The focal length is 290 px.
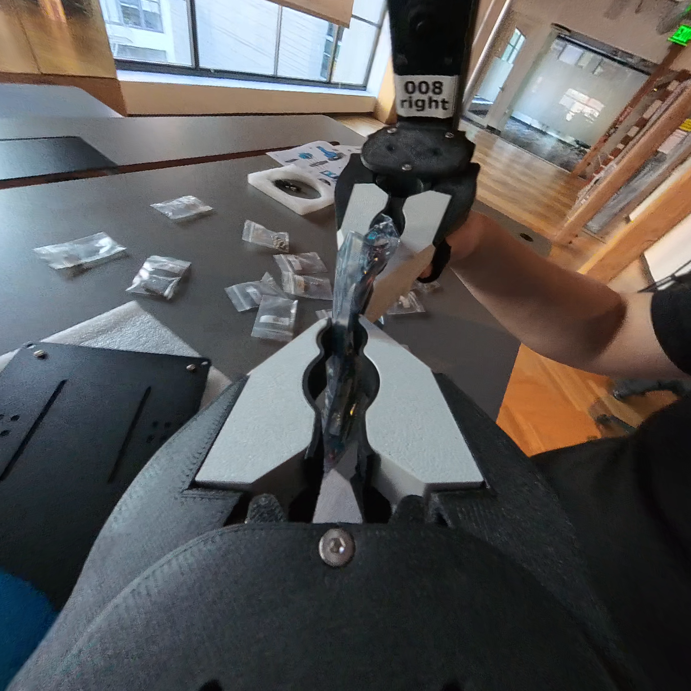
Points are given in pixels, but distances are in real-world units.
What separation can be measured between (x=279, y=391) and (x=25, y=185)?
1.618ft

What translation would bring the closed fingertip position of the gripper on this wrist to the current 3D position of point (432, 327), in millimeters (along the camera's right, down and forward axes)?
(115, -10, 231)

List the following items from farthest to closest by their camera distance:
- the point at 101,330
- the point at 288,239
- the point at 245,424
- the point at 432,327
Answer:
1. the point at 288,239
2. the point at 432,327
3. the point at 101,330
4. the point at 245,424

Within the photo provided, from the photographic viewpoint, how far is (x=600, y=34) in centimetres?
497.8

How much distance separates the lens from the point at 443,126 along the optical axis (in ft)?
0.659

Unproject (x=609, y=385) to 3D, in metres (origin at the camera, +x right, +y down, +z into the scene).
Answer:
(1.990, 0.305, 2.182)

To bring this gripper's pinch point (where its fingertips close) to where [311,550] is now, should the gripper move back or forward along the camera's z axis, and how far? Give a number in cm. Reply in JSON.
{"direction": "back", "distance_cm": 10.3}

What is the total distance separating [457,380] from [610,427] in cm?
212.2

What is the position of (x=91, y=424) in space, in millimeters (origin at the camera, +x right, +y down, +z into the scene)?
(-172, 53, 197)

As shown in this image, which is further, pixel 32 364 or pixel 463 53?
pixel 32 364

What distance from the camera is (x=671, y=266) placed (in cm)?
310.7

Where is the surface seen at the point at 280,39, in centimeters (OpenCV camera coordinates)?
(-82.4, -388.4, 367.8)

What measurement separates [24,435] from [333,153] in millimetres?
700

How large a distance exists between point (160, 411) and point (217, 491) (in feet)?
0.612

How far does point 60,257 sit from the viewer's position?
0.282 meters

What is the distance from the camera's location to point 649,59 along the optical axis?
15.932 feet

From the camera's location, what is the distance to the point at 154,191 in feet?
1.309

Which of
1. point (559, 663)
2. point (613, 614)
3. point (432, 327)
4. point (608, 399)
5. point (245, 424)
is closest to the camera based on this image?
point (559, 663)

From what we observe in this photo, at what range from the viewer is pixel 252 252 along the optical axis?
0.377m

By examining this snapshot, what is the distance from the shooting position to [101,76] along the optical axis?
2127 mm

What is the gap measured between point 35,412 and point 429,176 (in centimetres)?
30.1

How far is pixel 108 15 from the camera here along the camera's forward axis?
8.134 feet

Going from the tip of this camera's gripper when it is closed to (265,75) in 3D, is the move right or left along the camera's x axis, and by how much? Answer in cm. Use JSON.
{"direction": "left", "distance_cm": 105.0}

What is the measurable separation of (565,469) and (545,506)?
30.0 cm

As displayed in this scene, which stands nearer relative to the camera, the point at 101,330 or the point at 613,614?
the point at 613,614

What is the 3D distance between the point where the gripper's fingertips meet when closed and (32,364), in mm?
234
